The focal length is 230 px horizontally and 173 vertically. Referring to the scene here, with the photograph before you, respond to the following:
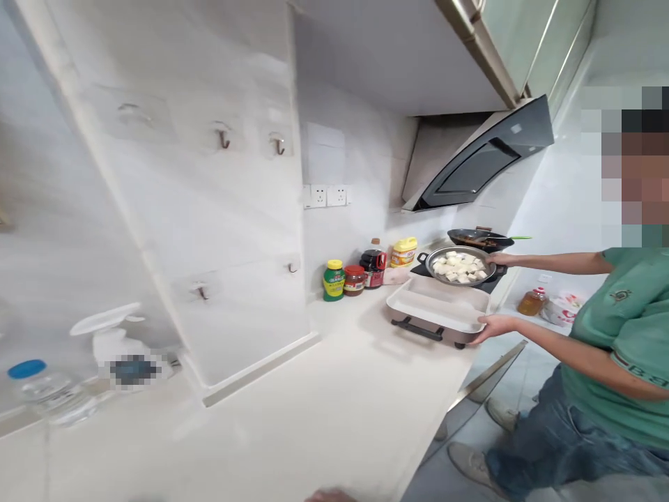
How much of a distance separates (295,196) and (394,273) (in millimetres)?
837

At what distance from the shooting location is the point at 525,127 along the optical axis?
0.689 m

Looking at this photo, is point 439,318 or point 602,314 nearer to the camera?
point 602,314

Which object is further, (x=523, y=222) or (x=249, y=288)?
(x=523, y=222)

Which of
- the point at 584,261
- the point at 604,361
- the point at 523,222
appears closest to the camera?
the point at 604,361

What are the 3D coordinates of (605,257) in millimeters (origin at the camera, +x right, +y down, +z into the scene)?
(822, 28, 545)

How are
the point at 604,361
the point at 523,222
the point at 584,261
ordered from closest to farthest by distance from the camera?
the point at 604,361, the point at 584,261, the point at 523,222

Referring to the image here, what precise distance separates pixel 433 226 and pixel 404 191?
24.03 inches

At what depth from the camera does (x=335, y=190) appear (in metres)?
0.758

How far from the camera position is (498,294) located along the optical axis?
928 millimetres

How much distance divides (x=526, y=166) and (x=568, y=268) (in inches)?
40.18

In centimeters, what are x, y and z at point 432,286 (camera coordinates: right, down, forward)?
(39.4, 18.8, 86.0)

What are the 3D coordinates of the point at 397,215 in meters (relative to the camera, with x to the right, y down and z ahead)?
(0.322, -0.236, 1.118)

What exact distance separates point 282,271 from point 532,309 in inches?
100.65

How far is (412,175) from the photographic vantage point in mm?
966

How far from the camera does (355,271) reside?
3.021 feet

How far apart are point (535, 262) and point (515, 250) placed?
702 millimetres

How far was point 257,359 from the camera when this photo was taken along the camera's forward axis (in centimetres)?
60.4

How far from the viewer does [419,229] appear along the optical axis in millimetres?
1345

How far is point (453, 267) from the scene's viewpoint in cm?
84.8

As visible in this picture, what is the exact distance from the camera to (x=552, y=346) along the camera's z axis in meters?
0.437

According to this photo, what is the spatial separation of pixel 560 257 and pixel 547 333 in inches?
16.16
